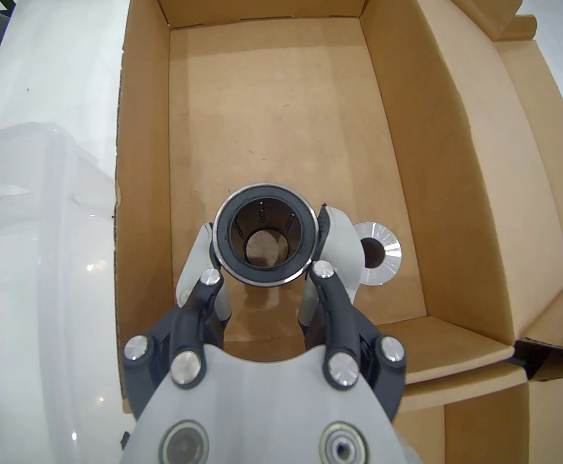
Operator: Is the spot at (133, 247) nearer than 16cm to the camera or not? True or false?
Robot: true
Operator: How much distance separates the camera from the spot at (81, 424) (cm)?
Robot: ~15.1cm
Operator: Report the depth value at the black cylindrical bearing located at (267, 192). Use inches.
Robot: ~4.4in
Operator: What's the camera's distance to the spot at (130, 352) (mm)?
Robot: ~66mm
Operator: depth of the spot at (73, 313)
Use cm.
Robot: ~16.6cm
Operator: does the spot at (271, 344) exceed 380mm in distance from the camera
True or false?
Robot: false
